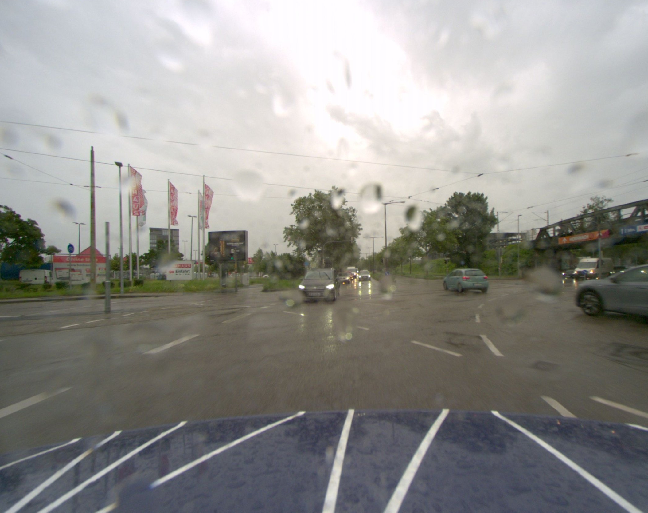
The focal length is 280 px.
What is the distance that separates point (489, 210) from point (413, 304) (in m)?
51.2

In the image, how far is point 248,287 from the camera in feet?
93.4

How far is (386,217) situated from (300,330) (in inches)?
1189

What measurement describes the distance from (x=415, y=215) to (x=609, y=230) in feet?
88.6

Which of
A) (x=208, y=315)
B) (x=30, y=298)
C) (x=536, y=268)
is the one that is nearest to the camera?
(x=208, y=315)

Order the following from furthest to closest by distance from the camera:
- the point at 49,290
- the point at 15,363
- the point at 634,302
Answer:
1. the point at 49,290
2. the point at 634,302
3. the point at 15,363

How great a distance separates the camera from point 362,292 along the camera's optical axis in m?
19.5

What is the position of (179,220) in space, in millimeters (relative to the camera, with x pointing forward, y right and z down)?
(35043, -16666, -4141)

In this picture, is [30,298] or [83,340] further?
[30,298]

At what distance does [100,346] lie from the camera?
6.76 meters

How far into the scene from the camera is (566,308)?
9602 mm

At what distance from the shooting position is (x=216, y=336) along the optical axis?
24.2 feet

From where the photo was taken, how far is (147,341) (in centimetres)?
703

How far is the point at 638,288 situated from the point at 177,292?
24.9 metres

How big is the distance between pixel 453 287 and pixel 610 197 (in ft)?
263

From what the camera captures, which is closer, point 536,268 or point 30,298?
point 30,298

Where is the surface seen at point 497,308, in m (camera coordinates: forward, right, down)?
(10.16, 6.80, 2.00)

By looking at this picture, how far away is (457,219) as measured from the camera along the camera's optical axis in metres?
52.7

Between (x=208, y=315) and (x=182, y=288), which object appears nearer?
(x=208, y=315)

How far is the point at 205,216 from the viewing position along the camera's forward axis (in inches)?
1263

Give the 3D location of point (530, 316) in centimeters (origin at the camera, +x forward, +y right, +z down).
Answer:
(832, 673, 193)

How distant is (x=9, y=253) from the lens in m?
31.8

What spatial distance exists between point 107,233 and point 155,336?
651cm
